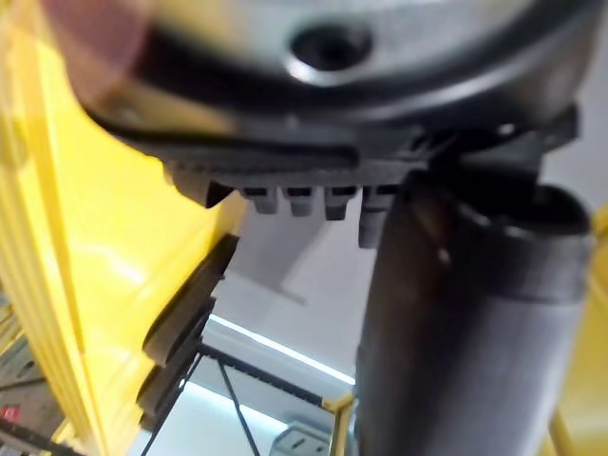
1. Which is farther away in this picture, point (377, 406) or point (26, 163)? Format: JSON
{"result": "point (26, 163)"}
2. For this image, determine the depth of point (110, 243). I need it in inches. Format: JSON
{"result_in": 7.8}
3. how far behind point (272, 54), depth-wise, is point (114, 218)? I need it in inches. Format: JSON
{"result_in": 5.9}
4. What's the camera's distance to point (484, 42)? I need it in inches. Format: JSON
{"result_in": 1.5}
5. Depth of point (554, 43) from the viewer? I need it in inches. Format: JSON
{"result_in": 1.5}
